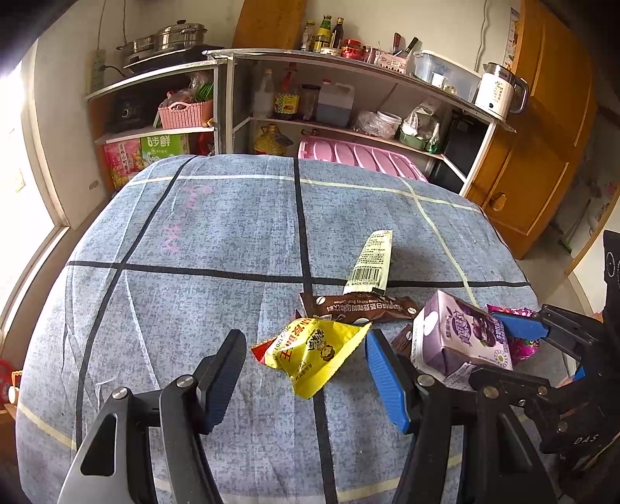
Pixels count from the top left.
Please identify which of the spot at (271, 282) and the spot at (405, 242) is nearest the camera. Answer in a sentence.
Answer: That's the spot at (271, 282).
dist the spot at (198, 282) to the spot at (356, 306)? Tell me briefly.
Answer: Roughly 11.9 cm in a straight line.
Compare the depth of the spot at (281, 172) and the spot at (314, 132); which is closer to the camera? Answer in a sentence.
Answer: The closer one is the spot at (281, 172).
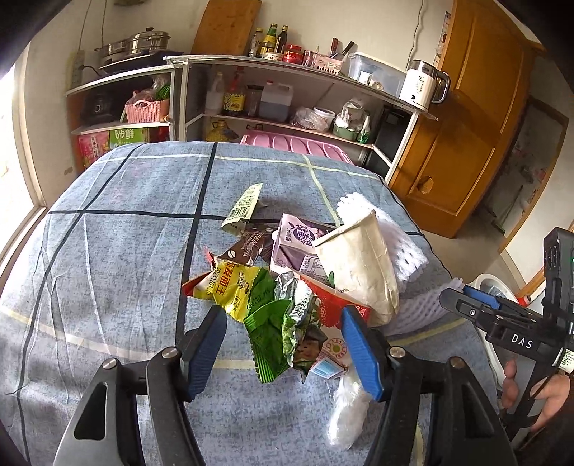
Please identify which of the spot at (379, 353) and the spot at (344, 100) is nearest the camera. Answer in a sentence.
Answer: That's the spot at (379, 353).
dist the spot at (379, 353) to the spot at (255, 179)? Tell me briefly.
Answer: Roughly 28.4 cm in a straight line.
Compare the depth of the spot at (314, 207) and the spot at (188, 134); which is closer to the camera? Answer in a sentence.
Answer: The closer one is the spot at (314, 207).
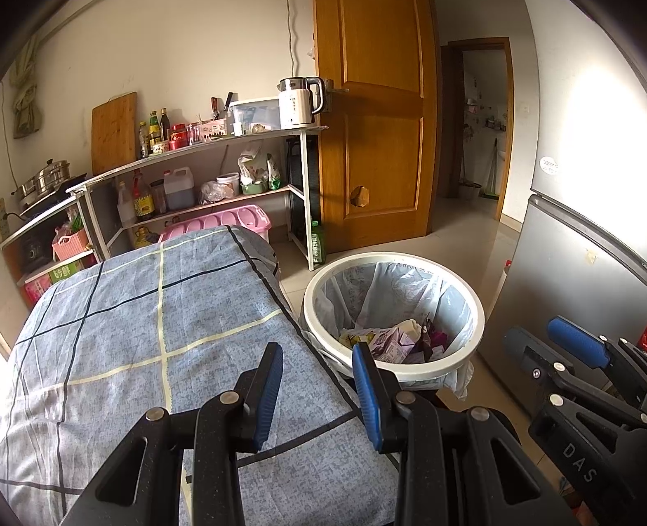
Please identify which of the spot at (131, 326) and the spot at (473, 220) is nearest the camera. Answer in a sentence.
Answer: That's the spot at (131, 326).
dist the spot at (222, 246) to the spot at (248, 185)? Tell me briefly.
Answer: Roughly 90.4 cm in a straight line.
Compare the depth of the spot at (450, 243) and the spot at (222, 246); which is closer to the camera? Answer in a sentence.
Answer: The closer one is the spot at (222, 246).
